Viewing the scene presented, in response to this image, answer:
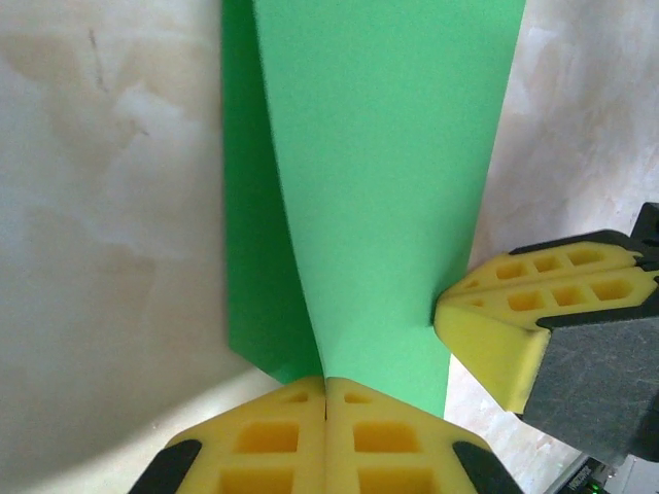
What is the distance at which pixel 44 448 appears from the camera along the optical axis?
7.7 cm

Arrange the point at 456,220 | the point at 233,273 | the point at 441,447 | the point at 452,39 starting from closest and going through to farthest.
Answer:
1. the point at 441,447
2. the point at 233,273
3. the point at 452,39
4. the point at 456,220

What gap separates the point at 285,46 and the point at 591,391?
122mm

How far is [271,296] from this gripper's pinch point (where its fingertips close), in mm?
27

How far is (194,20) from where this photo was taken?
0.072 metres

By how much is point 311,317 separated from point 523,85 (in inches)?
4.43

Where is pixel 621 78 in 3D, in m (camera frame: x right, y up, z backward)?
(0.144, 0.083, -0.193)

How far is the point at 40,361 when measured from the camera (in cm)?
7.2

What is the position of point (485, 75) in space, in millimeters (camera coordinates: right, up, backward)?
(51, 55, -126)

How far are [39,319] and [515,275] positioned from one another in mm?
144

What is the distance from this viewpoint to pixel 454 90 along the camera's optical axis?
11.9 centimetres

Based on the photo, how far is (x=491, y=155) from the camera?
0.142m

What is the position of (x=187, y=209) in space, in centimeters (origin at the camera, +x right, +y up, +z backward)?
(-2.7, 0.8, -8.1)

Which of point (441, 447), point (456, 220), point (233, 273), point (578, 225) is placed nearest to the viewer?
point (441, 447)

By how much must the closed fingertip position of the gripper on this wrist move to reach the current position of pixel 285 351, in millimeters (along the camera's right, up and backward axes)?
(-10, 8, -11)

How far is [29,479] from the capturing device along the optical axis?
7.7cm

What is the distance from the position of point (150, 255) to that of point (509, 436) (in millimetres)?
240

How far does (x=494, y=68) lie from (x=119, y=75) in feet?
0.365

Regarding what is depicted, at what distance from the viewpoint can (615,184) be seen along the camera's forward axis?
0.750 feet

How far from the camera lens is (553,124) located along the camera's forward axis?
0.164 meters

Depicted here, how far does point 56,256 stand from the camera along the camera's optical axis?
0.069 meters

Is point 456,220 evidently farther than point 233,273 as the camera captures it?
Yes

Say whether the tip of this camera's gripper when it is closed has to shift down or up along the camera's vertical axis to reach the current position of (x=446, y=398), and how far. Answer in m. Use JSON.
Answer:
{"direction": "down", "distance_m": 0.029}

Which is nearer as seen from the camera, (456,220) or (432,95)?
(432,95)

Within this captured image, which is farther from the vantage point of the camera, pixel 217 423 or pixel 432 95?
pixel 432 95

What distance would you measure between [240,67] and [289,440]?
2.80 inches

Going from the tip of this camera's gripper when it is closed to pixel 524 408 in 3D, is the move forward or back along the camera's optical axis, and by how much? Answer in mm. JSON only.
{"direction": "forward", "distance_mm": 30}
